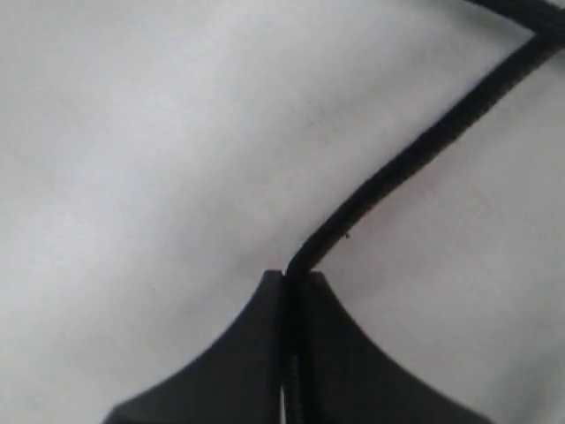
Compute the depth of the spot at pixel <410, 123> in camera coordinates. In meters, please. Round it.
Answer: About 0.12 m
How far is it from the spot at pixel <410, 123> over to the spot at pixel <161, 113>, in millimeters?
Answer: About 68 mm
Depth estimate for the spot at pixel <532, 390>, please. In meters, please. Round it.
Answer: About 0.14 m
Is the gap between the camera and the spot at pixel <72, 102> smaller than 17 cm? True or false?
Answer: True
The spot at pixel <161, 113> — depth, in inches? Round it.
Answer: About 5 in
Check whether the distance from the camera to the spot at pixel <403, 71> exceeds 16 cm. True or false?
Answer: False
